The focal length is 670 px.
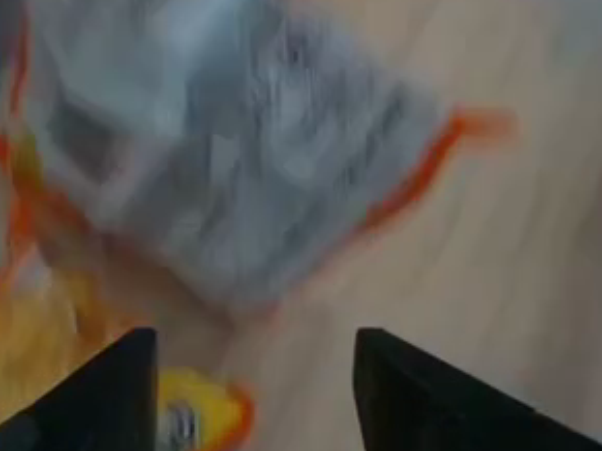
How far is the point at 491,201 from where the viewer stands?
31.5 centimetres

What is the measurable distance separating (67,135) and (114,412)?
11.7cm

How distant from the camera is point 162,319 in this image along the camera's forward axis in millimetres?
226

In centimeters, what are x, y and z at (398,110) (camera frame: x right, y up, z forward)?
(2.2, 2.6, 16.1)

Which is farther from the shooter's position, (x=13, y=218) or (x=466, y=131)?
(x=466, y=131)

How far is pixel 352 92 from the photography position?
159 mm

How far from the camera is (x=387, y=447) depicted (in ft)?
0.30

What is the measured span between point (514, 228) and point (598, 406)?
8.3cm

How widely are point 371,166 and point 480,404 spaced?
3.62 inches

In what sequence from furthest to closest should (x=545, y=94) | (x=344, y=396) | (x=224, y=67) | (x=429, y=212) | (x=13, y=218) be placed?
1. (x=545, y=94)
2. (x=429, y=212)
3. (x=344, y=396)
4. (x=13, y=218)
5. (x=224, y=67)

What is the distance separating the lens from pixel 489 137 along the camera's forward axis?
1.080 ft

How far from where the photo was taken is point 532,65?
362mm

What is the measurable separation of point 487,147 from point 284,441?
0.563 ft

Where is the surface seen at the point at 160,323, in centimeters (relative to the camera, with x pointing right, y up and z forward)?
(-4.9, -3.4, 22.5)

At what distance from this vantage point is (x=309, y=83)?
0.16 meters

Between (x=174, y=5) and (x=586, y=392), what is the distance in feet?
0.80

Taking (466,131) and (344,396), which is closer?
(344,396)

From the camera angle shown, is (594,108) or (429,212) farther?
(594,108)

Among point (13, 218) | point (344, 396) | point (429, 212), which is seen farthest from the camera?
point (429, 212)

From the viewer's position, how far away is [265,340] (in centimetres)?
24.1

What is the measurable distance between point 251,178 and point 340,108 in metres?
0.03

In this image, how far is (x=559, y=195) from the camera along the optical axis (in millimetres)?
336

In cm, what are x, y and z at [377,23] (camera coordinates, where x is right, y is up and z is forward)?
(3.4, 9.4, 32.3)
